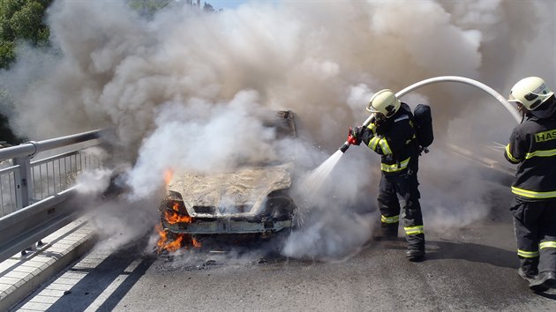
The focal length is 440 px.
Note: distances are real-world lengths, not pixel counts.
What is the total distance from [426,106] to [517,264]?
1963mm

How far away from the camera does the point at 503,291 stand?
4156 mm

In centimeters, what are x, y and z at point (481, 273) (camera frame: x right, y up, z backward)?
(208, -120, -453)

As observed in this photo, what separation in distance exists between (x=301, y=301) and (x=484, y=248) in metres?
2.55

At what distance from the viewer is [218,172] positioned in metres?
5.52

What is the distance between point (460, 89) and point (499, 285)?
4894mm

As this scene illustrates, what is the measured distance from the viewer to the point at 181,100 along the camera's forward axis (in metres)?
6.77

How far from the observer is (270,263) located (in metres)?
4.87

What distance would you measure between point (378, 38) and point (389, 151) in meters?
3.77

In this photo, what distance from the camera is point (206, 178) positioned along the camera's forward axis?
5359mm

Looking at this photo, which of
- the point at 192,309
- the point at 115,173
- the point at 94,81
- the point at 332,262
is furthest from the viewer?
the point at 94,81

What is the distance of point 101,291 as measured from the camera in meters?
4.31

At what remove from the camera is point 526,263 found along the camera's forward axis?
14.2ft

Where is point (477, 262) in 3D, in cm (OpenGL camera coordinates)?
(217, -116, -484)

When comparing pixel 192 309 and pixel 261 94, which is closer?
pixel 192 309

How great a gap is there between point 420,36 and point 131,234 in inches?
222

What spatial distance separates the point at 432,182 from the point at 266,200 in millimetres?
4823

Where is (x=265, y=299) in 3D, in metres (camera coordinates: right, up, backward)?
(-0.12, -1.32, -4.09)

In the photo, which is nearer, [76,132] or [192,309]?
[192,309]

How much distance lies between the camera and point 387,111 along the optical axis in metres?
4.89

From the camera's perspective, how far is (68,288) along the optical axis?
14.4 feet

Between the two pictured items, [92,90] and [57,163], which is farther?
[92,90]

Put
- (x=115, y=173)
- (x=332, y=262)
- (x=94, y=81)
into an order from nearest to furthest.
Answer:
(x=332, y=262)
(x=115, y=173)
(x=94, y=81)
